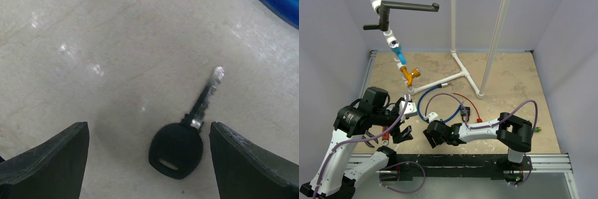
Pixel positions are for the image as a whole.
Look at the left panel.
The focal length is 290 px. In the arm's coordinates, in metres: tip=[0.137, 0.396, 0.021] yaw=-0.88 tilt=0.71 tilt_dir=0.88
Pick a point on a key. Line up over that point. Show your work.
Key: at (191, 123)
Where the gripper would land: (151, 127)
Gap right in the image ~ 0.021 m
Gap up in the image ~ 0.003 m
Image right, in the arm's axes = (cos(yaw), sin(yaw)) = (cos(-0.88), sin(-0.88)) = (0.637, -0.771)
Image up, in the arm's axes = (-sin(yaw), cos(yaw)) = (0.771, 0.637)
Move = gap right * image right + gap up * image up = 0.021 * (0.637, -0.771) + 0.003 * (0.771, 0.637) = (0.016, -0.014) m
New position = tip + move = (0.137, 0.396) + (0.016, -0.014) = (0.153, 0.382) m
Distance to move = sqrt(0.016**2 + (-0.014)**2) = 0.021 m
Lined up before moving (within 0.02 m)? 0.021 >= 0.02, so no
